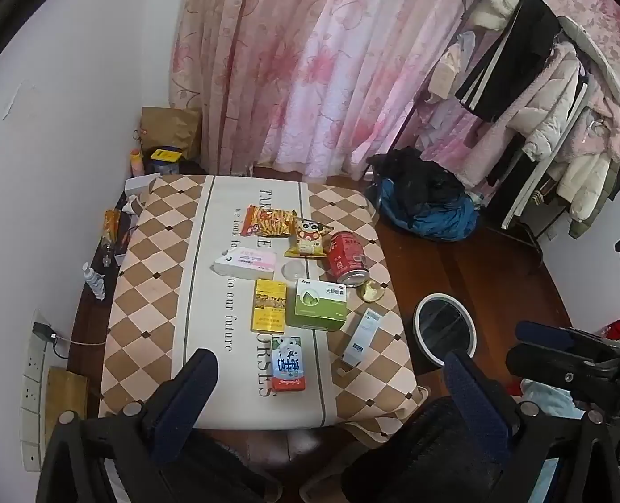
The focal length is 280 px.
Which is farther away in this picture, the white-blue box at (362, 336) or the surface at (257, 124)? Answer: The surface at (257, 124)
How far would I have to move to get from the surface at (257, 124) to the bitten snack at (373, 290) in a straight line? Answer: 932 mm
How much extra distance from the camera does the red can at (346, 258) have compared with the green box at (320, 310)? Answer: 85 mm
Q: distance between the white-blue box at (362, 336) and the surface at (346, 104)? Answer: 1016 mm
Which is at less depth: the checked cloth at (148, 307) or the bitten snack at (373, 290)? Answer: The checked cloth
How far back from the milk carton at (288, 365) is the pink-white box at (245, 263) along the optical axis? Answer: 95 mm
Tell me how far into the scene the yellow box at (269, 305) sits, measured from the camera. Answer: 466 mm
